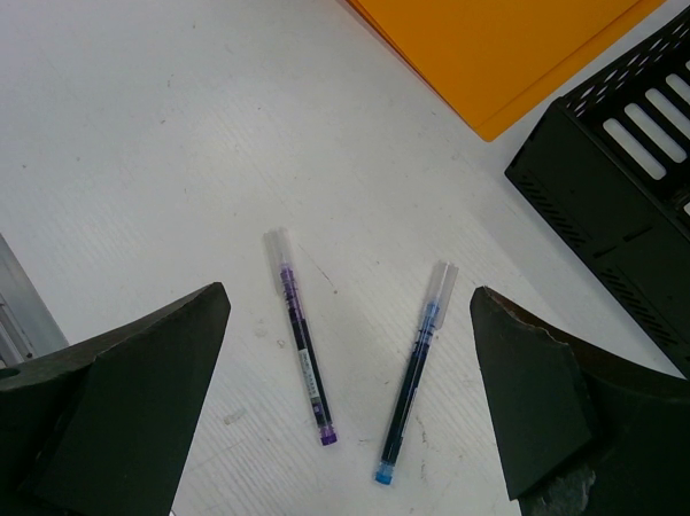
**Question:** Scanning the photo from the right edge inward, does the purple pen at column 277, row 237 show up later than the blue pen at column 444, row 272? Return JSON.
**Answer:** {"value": "yes"}

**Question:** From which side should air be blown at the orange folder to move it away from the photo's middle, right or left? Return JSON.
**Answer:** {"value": "left"}

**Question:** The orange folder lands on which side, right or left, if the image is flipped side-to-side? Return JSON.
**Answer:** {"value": "left"}

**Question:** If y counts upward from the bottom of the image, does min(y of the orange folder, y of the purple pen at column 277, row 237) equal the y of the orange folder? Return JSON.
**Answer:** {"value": "no"}

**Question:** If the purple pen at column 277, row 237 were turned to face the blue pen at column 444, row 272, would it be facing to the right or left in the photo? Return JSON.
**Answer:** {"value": "right"}

